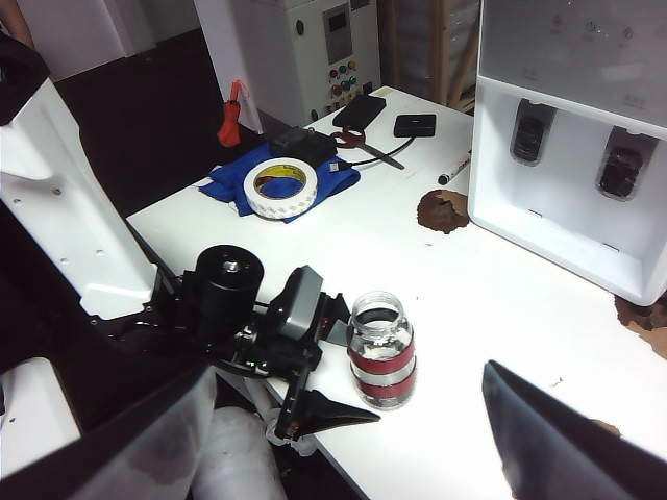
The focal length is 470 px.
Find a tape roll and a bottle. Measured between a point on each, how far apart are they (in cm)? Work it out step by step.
Tape roll: at (269, 207), depth ≈ 70.8 cm
Bottle: at (380, 348), depth ≈ 42.1 cm
Gap across the image ≈ 20.6 cm
Depth gap = 70.8 - 42.1 = 28.7 cm
Distance = sqrt(gap across the image^2 + depth gap^2) = sqrt(20.6^2 + 28.7^2) = 35.3 cm
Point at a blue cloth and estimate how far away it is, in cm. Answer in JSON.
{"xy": [225, 188], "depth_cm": 79.9}
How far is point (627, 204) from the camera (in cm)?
52.0
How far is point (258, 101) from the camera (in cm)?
229.8
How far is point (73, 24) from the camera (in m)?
3.258
